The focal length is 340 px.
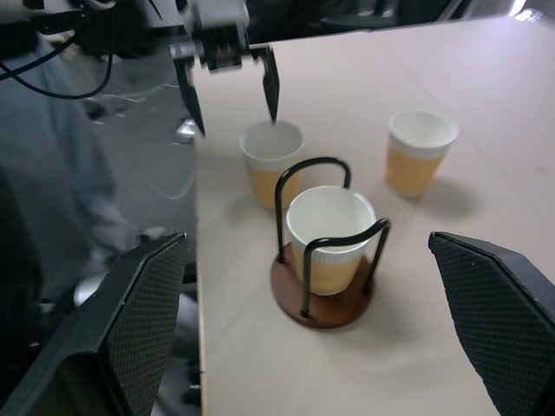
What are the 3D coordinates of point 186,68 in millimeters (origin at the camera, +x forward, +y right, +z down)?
(344, -90, -142)

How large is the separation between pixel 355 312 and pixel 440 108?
38.7 centimetres

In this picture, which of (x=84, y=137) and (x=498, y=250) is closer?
(x=498, y=250)

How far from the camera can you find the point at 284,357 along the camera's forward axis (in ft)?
0.989

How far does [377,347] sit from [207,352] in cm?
15.3

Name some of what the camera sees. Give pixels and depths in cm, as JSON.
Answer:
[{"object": "holder", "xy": [320, 299], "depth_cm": 33.0}]

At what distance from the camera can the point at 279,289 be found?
33.9 centimetres

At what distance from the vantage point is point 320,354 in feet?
0.989

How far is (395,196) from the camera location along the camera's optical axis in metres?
0.420

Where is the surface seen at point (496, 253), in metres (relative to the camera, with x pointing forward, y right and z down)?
(0.078, 0.051, 0.010)

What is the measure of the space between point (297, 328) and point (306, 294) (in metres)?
0.049

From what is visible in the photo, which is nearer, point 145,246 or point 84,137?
point 145,246

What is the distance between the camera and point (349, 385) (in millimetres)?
284

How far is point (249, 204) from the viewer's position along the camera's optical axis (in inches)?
16.69

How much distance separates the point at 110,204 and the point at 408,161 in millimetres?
889

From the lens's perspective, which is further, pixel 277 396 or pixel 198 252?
pixel 198 252

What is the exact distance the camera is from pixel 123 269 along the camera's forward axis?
0.074m

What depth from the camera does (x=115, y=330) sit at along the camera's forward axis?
0.061 metres
